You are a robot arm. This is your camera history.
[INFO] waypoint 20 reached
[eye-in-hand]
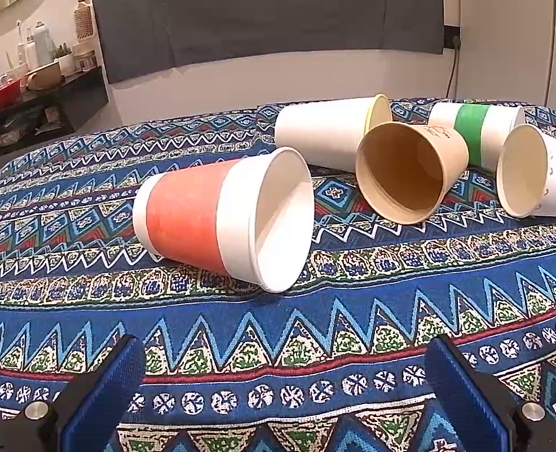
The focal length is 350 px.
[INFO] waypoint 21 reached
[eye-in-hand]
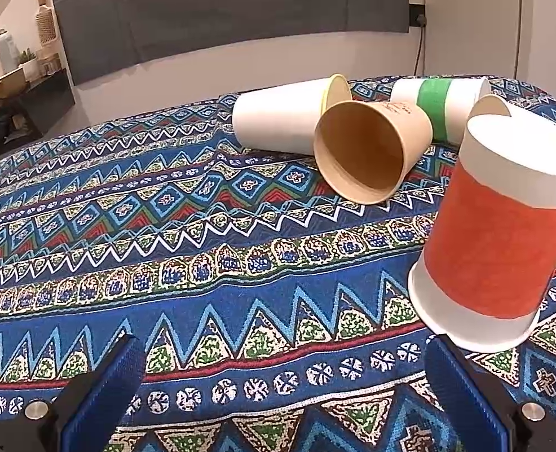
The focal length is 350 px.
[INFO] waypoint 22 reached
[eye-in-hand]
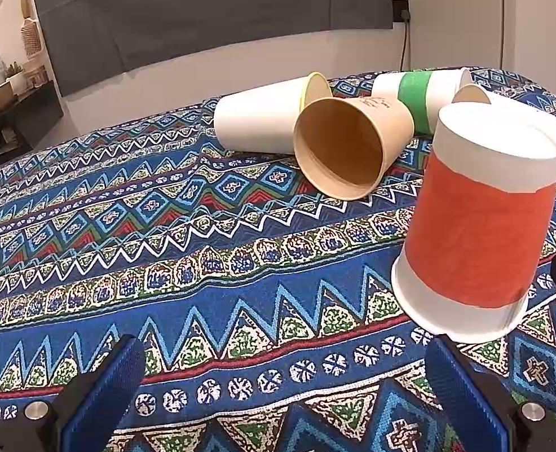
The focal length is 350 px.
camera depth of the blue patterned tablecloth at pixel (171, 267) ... 20.2 centimeters
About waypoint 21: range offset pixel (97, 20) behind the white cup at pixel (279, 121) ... 55.8 centimeters
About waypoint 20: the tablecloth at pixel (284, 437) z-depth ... 12.2 centimeters
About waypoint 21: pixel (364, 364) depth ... 14.1 centimeters
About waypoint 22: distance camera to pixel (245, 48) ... 99.9 centimeters
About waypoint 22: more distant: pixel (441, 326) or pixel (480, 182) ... pixel (441, 326)
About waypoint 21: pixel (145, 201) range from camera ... 26.7 centimeters
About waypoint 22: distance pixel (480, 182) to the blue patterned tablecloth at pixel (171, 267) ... 17.0 centimeters
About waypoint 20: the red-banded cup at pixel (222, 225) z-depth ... 15.8 centimeters
